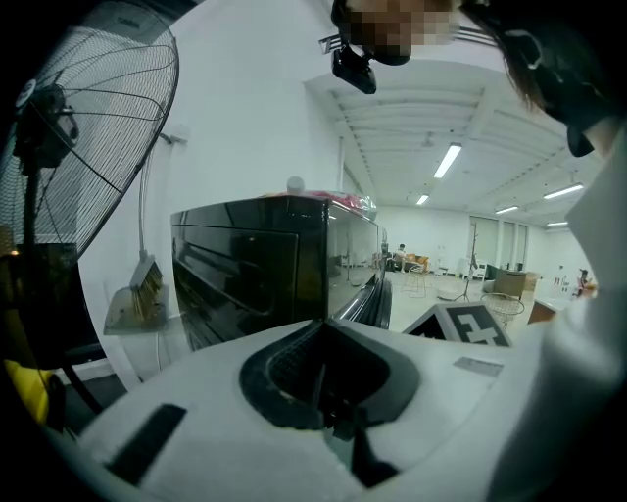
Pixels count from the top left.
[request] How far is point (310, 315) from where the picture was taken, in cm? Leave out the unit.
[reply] 10.7
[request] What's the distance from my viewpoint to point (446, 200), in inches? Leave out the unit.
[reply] 155.8
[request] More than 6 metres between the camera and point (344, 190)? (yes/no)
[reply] no
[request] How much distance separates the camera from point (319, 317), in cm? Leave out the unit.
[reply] 10.4
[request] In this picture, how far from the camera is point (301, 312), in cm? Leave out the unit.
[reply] 10.9
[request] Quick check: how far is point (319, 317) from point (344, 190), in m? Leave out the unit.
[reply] 3.047
